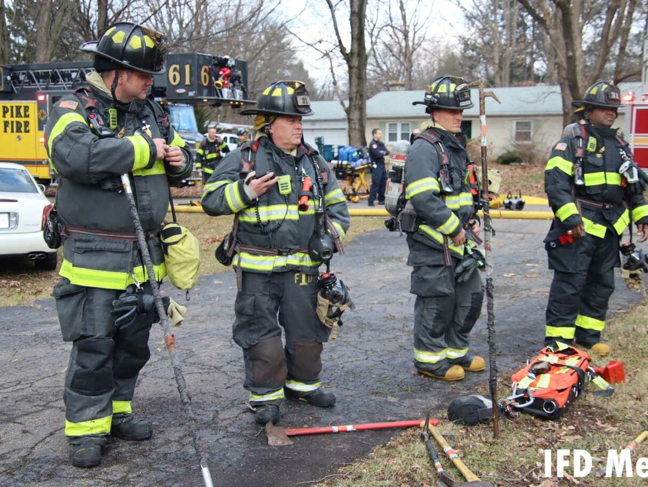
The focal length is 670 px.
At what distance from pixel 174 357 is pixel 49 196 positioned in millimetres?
18156

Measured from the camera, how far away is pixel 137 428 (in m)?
4.05

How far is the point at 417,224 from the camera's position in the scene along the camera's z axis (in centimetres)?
510

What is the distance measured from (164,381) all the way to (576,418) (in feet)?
9.56

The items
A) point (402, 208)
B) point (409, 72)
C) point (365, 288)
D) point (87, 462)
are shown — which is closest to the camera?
point (87, 462)

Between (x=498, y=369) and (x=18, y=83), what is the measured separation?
774 inches

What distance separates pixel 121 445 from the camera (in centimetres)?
400

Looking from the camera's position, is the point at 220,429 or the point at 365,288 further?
the point at 365,288

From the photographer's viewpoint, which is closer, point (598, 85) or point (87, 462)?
point (87, 462)

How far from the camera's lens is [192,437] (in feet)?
11.3

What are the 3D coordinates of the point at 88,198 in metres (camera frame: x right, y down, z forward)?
(-1.29, -0.25, 3.72)

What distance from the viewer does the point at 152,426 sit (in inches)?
164

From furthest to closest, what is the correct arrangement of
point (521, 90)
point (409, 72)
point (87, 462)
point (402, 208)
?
point (409, 72), point (521, 90), point (402, 208), point (87, 462)

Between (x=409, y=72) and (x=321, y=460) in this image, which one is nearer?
(x=321, y=460)

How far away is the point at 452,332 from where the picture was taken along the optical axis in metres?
5.26

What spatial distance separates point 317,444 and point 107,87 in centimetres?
239

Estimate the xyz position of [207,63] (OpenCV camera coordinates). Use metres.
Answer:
(-3.41, -5.25, 19.69)

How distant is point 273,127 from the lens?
436 centimetres

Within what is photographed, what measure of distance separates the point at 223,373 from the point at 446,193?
7.18ft

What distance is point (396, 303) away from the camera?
737 centimetres

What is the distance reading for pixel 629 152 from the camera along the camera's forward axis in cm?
566

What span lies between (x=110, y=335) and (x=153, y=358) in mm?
1839

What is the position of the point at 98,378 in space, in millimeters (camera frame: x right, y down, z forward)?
(-1256, 754, 3776)
